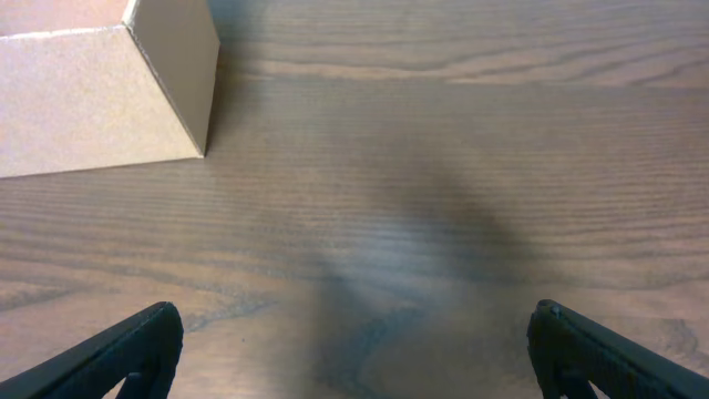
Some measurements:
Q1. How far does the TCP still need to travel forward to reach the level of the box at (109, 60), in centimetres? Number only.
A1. 11.9

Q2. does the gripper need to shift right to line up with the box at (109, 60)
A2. No.

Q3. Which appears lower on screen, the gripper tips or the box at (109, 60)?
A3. The gripper tips.

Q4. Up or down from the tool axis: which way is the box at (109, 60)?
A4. up

